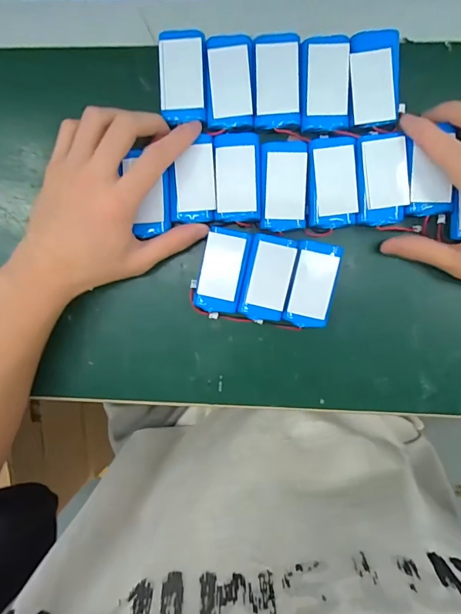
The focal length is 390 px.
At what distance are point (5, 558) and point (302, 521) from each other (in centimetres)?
22.1

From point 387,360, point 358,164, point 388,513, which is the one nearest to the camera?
point 388,513

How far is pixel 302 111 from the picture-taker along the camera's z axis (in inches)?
11.88

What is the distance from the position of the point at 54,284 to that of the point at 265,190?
178 millimetres

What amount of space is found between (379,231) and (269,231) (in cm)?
8.8

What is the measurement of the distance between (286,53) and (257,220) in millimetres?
125

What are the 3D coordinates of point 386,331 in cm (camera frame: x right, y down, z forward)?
(13.1, 2.1, 33.1)

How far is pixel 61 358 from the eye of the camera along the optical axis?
1.148 feet

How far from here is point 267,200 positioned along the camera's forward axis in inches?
12.22

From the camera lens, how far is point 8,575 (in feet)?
0.937

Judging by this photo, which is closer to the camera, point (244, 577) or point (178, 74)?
point (244, 577)

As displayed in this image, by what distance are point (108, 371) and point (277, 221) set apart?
0.197 meters

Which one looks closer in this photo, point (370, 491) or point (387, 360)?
point (370, 491)

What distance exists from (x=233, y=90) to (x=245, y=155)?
5.0 centimetres

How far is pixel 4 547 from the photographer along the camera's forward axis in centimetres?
29.6

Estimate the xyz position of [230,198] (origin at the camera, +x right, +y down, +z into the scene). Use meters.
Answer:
(0.000, -0.086, 0.310)

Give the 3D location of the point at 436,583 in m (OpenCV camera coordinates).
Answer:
(0.109, 0.147, 0.210)

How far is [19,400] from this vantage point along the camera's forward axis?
13.05 inches

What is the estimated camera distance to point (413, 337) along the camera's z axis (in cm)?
32.9

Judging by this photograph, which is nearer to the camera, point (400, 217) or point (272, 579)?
point (272, 579)

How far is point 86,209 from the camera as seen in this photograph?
0.947 ft

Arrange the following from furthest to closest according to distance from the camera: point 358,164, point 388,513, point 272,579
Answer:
point 358,164 > point 388,513 > point 272,579

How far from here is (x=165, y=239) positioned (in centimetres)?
31.4
